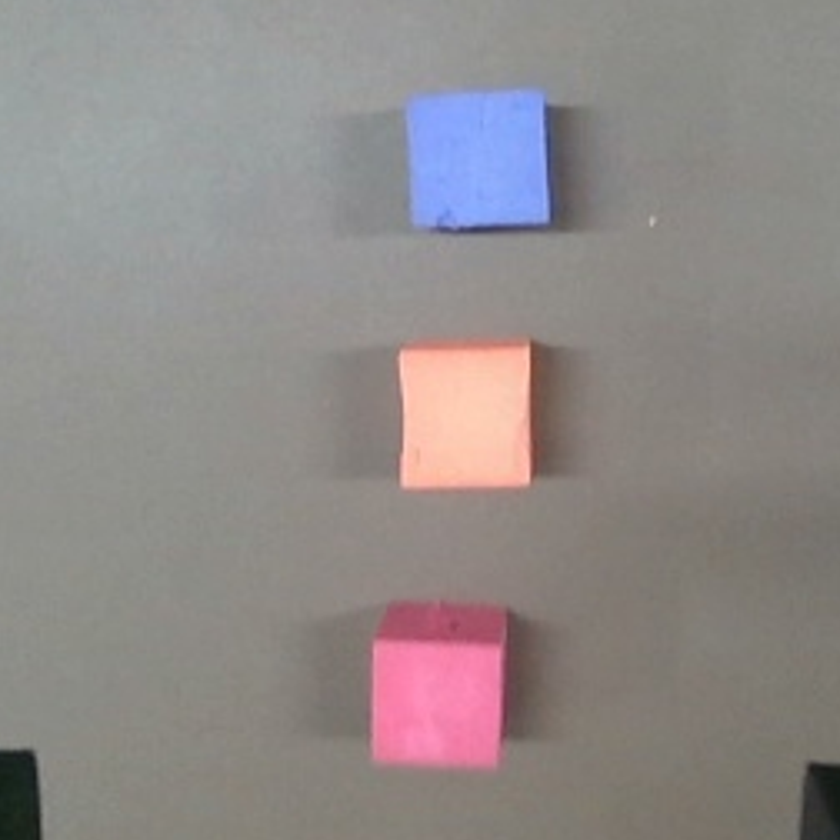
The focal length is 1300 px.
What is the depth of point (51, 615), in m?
0.659
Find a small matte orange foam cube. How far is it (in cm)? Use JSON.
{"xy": [468, 391], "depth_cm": 58.2}
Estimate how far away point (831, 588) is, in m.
0.647
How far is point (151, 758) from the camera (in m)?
0.665
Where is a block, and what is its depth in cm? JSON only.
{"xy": [438, 648], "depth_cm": 59.8}
